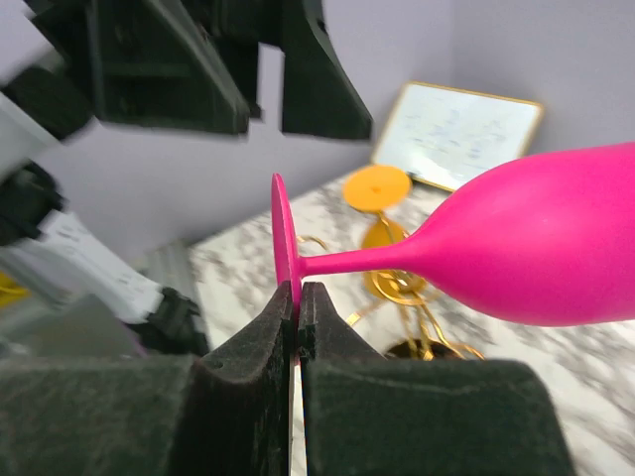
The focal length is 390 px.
Could you tell me the width of the small whiteboard? Use mm. A rough figure will do. Leave out the unit.

298

